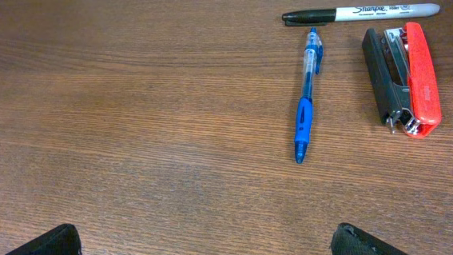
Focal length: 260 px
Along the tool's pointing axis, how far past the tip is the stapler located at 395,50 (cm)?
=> 14.9 cm
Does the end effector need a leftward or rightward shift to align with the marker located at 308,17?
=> Right
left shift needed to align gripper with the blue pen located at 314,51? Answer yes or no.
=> No
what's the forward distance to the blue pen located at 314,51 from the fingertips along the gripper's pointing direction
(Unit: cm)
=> 17.7 cm
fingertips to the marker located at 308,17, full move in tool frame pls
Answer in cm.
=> Right 9.9 cm / up 7.3 cm / forward 21.6 cm
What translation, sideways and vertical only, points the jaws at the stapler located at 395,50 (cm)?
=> Right 15.1 cm / up 4.9 cm
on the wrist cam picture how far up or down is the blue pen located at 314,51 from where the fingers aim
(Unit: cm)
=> Up 4.5 cm
